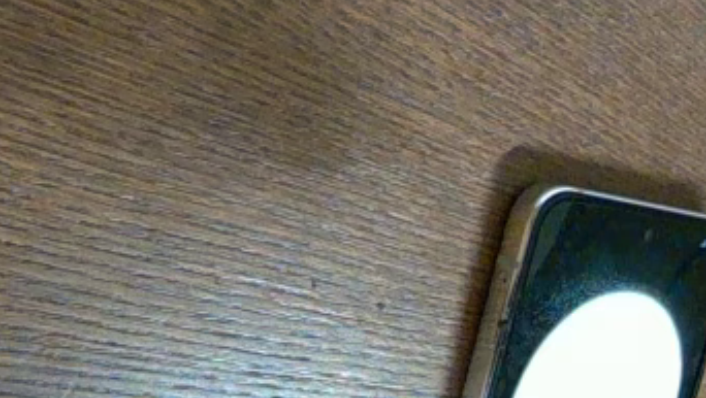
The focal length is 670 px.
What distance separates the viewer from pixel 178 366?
113 millimetres

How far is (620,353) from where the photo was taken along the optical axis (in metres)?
0.158

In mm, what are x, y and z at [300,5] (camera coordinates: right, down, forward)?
(-9, -33, 113)

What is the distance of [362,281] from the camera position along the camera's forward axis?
0.423 ft

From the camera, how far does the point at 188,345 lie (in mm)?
113

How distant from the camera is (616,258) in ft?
0.495

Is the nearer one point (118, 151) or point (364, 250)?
point (118, 151)

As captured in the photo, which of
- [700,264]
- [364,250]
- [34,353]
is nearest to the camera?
[34,353]

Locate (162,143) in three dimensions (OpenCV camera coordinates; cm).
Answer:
(-3.1, -0.9, 10.5)

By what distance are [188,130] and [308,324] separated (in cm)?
4.3

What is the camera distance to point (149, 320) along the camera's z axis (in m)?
0.109

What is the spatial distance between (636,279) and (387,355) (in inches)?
2.46

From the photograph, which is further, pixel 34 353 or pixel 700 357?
pixel 700 357

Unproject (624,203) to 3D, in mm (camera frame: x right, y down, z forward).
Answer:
(58, 1, 148)

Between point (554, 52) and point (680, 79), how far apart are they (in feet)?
0.140

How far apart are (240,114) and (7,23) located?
0.037 meters

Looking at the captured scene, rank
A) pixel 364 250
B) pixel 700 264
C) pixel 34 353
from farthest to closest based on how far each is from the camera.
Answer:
pixel 700 264, pixel 364 250, pixel 34 353

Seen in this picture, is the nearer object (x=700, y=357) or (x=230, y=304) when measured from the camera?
(x=230, y=304)

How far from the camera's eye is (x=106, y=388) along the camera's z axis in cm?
10.7

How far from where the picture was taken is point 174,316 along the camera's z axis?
11.1 centimetres

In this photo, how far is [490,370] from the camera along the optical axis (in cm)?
14.1

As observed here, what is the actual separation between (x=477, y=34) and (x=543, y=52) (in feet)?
0.060

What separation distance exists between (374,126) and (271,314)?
1.54 inches
